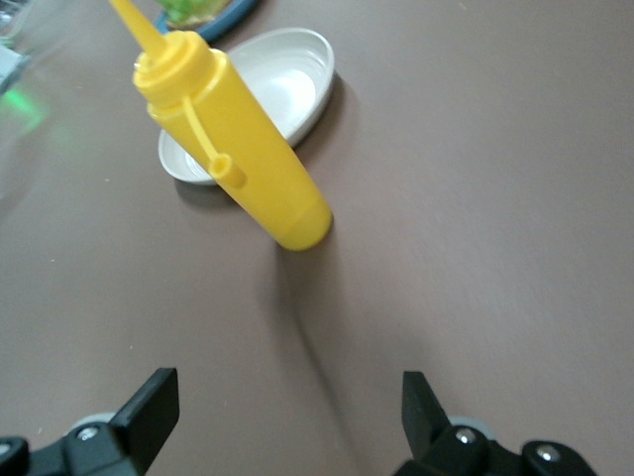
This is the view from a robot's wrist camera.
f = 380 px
1. Work out how much the end effector should move sideways and vertically to point at the yellow squeeze bottle near column 199, row 98. In cm, please.
4.4 cm left, 12.2 cm up
2. By how much should the gripper move forward to bring its tips level with the yellow squeeze bottle near column 199, row 98? In cm, please.
Approximately 2.6 cm
